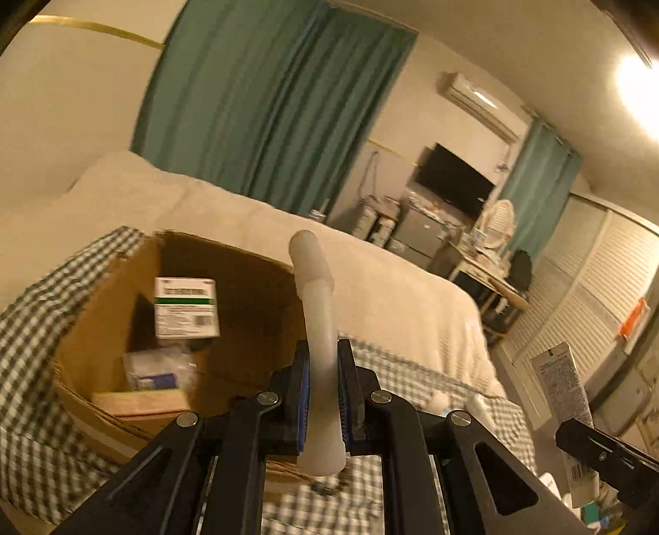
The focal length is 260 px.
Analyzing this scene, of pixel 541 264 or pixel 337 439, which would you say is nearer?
pixel 337 439

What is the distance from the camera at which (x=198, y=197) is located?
0.620 metres

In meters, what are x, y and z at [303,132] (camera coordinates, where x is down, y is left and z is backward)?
(-1.215, 0.222, -2.128)

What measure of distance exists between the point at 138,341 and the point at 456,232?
2.486 meters

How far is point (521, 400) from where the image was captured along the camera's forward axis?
65.94 inches

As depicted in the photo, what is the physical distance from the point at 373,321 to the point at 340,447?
1.491 feet

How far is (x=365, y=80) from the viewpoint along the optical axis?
188.6cm

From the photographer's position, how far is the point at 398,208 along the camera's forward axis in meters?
2.050

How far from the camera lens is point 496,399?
1.590ft

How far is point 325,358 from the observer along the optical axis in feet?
0.354

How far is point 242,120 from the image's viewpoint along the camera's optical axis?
168.7 cm

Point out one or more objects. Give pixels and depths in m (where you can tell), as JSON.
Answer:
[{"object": "open cardboard box", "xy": [242, 266], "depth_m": 0.343}, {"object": "pale translucent tube", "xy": [316, 321], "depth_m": 0.117}, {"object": "clear packet", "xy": [156, 368]}, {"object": "green-and-white carton", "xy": [184, 307], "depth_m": 0.269}]

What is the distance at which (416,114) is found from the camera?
194.3 cm

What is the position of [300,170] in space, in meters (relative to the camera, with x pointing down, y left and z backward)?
(-0.889, 0.262, -2.285)

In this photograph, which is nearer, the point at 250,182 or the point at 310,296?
the point at 310,296

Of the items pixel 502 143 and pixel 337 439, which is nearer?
pixel 337 439

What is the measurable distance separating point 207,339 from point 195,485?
344 mm

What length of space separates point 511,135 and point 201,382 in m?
2.842
